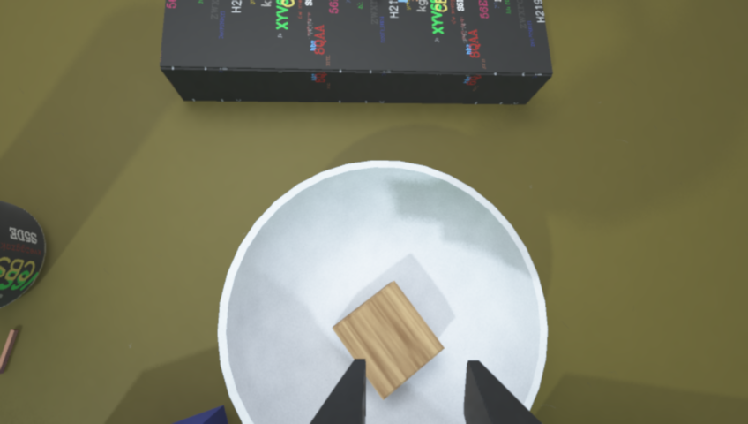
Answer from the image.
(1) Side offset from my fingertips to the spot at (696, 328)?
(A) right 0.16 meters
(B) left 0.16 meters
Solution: A
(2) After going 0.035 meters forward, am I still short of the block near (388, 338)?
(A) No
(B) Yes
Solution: B
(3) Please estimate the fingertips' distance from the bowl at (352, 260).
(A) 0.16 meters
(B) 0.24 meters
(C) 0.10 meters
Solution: C
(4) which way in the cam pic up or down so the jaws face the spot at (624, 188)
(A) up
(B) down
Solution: A
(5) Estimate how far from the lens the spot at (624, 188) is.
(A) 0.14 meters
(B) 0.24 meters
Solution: B
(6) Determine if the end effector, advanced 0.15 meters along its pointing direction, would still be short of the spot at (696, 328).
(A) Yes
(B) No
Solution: B
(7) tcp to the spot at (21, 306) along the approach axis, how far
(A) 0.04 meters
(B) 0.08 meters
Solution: B
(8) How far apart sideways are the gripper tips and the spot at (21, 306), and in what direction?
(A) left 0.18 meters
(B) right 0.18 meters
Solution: A
